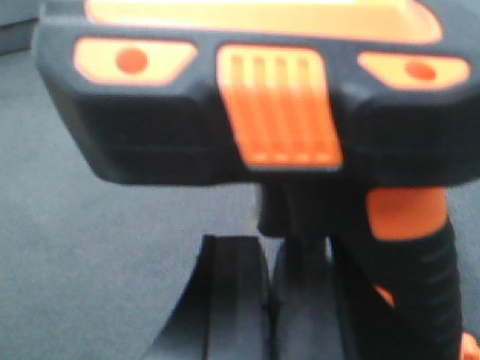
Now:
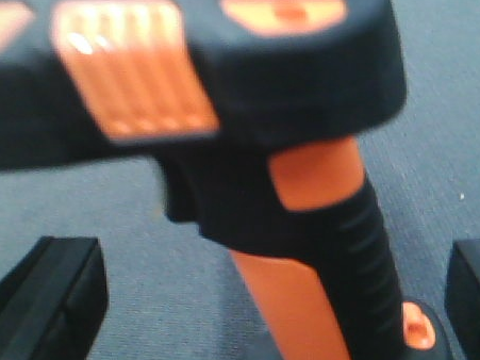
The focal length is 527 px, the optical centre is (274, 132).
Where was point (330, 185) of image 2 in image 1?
[417, 220]
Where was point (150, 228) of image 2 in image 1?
[204, 229]
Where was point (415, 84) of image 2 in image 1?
hidden
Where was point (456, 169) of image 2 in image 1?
out of view
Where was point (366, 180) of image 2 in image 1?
[447, 217]
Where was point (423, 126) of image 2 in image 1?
hidden
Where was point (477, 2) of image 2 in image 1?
out of view
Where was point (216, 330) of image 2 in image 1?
hidden
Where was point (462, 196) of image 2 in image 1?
out of view
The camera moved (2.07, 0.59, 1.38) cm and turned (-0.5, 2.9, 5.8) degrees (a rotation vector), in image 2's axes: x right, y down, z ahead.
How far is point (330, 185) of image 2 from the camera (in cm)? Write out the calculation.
Same point in image 1: (417, 220)
Lens distortion: small
With the camera's turn undone = (417, 220) rotated by (0.5, -2.9, -5.8) degrees = (396, 201)
Disparity in x = 396 - 330 = 66 px
Pixels from centre = 396 - 274 = 122 px
Depth = (focal length * move right - pixels from centre * move ahead) / disparity = (527 * 2.07 - 122 * 1.38) / 66 = (1090.89 - 168.36) / 66 = 922.53 / 66 = 14.0 cm
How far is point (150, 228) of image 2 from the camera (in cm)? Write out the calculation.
Same point in image 1: (204, 229)
Lens distortion: small
With the camera's turn undone = (204, 229) rotated by (0.5, -2.9, -5.8) degrees = (187, 233)
Disparity in x = 187 - 150 = 37 px
Pixels from centre = 187 - 274 = -87 px
Depth = (focal length * move right - pixels from centre * move ahead) / disparity = (527 * 2.07 - (-87) * 1.38) / 37 = (1090.89 - (-120.06)) / 37 = 1210.95 / 37 = 32.7 cm
